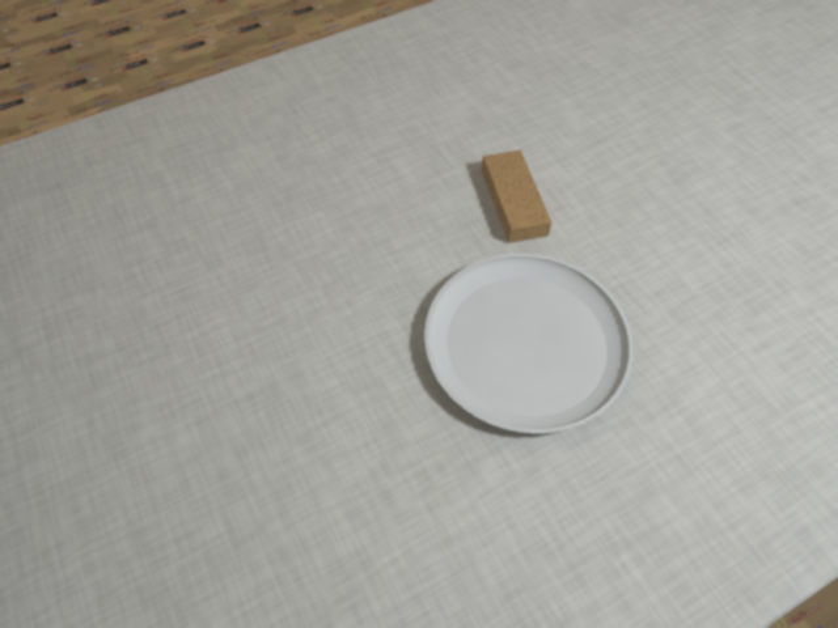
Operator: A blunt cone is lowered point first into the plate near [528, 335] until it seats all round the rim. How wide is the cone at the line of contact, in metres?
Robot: 0.173
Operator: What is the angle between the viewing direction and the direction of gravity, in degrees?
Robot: 32
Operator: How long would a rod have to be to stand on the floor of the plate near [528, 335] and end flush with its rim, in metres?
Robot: 0.012
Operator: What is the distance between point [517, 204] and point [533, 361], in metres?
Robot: 0.164
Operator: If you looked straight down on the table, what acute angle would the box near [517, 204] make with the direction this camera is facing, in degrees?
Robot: 13
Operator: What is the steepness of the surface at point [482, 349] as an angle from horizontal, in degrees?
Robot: 0
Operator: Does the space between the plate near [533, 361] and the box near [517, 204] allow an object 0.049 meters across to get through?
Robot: no
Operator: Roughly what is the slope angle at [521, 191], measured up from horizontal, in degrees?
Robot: 0
